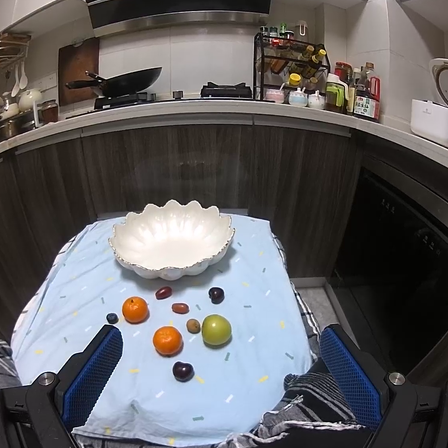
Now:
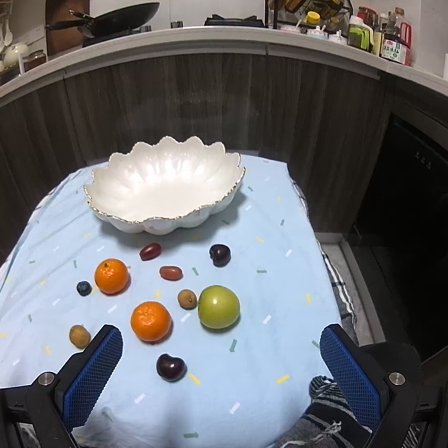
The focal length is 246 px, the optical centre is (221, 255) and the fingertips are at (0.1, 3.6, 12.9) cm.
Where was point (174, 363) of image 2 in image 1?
[185, 367]
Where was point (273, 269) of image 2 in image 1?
[256, 305]
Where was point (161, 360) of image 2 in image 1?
[175, 366]
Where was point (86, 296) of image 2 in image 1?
[114, 324]
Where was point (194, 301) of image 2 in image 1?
[199, 327]
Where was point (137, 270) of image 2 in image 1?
[154, 306]
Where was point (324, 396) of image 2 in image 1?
[293, 385]
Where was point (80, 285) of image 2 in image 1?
[109, 316]
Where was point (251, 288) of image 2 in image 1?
[239, 318]
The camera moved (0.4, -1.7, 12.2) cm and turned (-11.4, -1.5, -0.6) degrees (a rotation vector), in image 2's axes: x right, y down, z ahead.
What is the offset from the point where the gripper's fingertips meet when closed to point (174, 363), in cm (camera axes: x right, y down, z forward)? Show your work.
Match in image 1: (185, 367)
Lens distortion: significant, but it mostly cancels in the depth
Corrected for the turn = (185, 367) rotated by (11.4, 1.5, 0.6) degrees = (193, 312)
Disparity in y = 312 − 363 = -51 px
Pixels from centre = 312 − 255 = 57 px
Depth = (focal length × move down − pixels from centre × move ahead) ÷ disparity = (246 × (-1.7) − 57 × 12.2) ÷ (-51) = (-418.2 − 695.4) ÷ (-51) = -1113.6 ÷ (-51) = 21.8 cm
Right of the camera ≈ -4.5 cm
Down from the camera ≈ 10.4 cm
Offset = (right, down, depth) − fingertips = (-4.5, 10.4, 21.8) − (0.1, 3.6, 12.9) = (-4.6, 6.8, 8.9) cm
Is that point where the fingertips would close? no
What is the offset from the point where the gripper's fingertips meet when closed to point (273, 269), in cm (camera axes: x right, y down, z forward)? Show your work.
Match in image 1: (256, 305)
Lens distortion: too large to triangulate
Depth by eye ≈ 33.3 cm
Right of the camera ≈ 7.2 cm
Down from the camera ≈ 1.9 cm
Offset = (right, down, depth) − fingertips = (7.2, 1.9, 33.3) − (0.1, 3.6, 12.9) = (7.1, -1.7, 20.4) cm
Is that point where the fingertips would close? no
